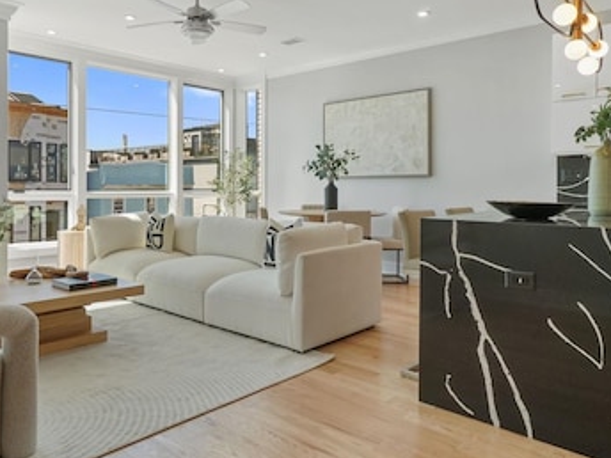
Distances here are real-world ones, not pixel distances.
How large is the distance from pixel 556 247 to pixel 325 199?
161 inches

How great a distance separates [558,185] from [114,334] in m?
4.28

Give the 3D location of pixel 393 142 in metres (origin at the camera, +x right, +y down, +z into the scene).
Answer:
(1.08, -1.09, 6.15)

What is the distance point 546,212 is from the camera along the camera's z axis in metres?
2.35

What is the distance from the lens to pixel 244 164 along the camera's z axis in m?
7.60

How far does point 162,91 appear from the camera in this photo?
7140 millimetres

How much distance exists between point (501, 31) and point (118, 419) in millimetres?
5161

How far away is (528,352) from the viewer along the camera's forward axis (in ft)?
7.31

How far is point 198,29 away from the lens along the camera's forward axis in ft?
13.0

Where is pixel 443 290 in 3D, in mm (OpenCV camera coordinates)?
(665, 291, 2475)

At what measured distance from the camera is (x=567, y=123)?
462 centimetres

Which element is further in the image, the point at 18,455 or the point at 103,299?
the point at 103,299

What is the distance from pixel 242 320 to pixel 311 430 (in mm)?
1357

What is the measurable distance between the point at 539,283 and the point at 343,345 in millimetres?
1617

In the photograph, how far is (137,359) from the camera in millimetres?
3080

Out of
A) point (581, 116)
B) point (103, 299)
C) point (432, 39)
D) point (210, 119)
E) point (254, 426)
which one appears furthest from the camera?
point (210, 119)

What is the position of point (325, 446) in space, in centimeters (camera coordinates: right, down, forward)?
(8, 92, 218)

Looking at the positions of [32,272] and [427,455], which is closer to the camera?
[427,455]

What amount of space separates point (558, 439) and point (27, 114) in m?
6.06

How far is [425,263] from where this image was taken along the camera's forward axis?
2.56 m

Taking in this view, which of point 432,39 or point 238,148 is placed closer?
point 432,39

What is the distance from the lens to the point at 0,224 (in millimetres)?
3407

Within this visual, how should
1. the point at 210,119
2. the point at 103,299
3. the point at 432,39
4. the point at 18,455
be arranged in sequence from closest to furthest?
the point at 18,455 → the point at 103,299 → the point at 432,39 → the point at 210,119
